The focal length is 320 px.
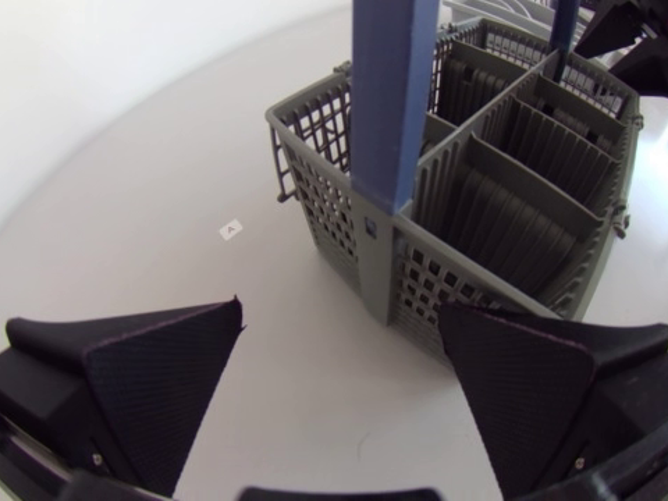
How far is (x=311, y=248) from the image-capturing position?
233 millimetres

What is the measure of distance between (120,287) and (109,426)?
24.2cm

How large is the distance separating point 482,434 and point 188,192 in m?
0.299

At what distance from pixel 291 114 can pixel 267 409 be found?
0.168 metres

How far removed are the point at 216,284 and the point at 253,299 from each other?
0.114 ft

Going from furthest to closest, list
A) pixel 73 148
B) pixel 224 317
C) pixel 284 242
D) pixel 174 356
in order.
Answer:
pixel 73 148
pixel 284 242
pixel 224 317
pixel 174 356

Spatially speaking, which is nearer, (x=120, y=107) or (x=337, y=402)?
(x=337, y=402)

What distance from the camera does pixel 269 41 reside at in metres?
0.476

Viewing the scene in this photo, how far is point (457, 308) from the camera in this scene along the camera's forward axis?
9.5 cm

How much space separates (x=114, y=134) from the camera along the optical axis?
38.3 cm

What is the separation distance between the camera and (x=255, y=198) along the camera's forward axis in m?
0.266

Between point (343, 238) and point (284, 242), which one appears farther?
point (284, 242)

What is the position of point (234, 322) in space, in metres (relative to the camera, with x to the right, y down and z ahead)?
(-0.033, 0.024, 0.100)

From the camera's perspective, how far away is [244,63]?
430mm

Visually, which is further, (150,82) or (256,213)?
(150,82)

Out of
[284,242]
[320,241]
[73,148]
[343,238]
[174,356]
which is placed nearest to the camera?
[174,356]

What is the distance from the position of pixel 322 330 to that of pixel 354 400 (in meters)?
0.050

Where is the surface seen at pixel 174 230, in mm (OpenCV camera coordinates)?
(-144, -16, 259)

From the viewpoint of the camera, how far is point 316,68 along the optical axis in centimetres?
38.4

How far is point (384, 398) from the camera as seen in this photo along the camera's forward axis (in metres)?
0.172

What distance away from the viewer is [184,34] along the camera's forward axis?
0.401 metres

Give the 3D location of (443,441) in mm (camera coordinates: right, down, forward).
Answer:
(63, 113, 152)

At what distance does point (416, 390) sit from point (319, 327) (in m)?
0.073
